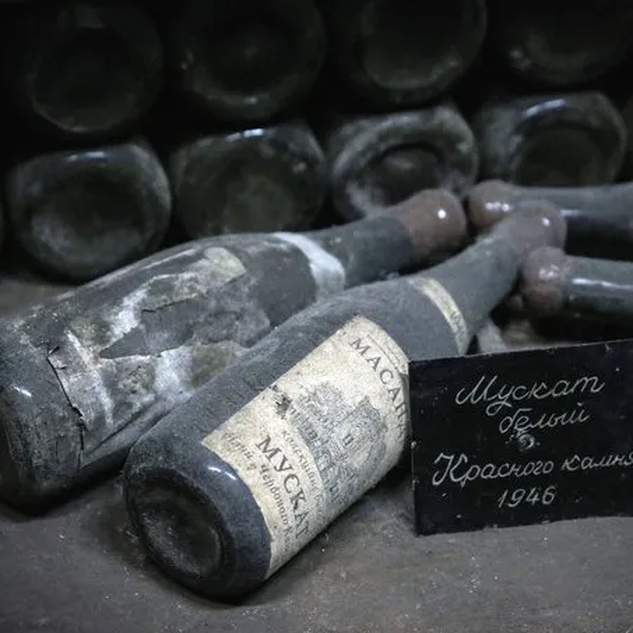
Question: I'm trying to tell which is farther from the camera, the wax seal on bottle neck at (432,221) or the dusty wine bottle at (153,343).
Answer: The wax seal on bottle neck.

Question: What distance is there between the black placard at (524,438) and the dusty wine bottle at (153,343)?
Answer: 19.0 centimetres.

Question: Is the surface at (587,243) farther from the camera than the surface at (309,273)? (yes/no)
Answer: Yes.

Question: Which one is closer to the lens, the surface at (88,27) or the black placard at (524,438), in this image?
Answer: The black placard at (524,438).

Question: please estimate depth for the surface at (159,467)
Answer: 69.7 centimetres.

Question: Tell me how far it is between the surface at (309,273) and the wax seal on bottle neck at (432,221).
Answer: 10.5 centimetres.

